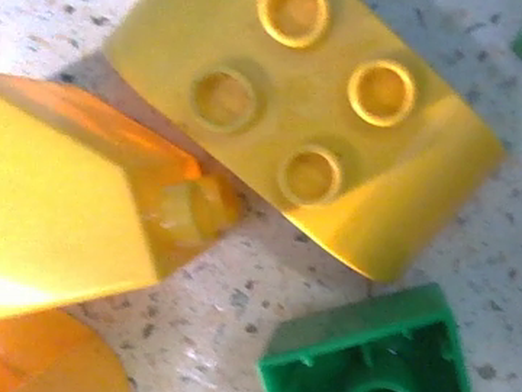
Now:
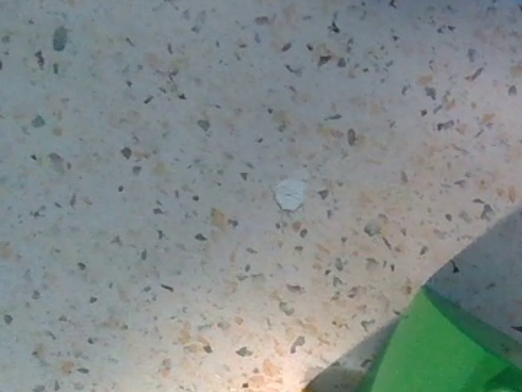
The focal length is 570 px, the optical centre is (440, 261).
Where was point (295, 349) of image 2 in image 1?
out of view
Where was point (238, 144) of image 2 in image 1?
out of view
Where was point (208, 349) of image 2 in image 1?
out of view
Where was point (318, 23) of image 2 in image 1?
out of view
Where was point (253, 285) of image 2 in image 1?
out of view
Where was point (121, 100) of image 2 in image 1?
out of view
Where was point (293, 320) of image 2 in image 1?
out of view
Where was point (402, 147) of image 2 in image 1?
out of view
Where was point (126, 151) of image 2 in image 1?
out of view
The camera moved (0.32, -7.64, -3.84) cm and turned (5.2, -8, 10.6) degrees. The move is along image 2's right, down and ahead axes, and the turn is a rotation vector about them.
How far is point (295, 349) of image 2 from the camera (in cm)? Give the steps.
Match in image 1: out of view, so can't triangulate
Estimated depth ~ 14.0 cm
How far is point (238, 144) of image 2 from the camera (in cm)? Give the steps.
Match in image 1: out of view, so can't triangulate
Estimated depth ~ 13.4 cm
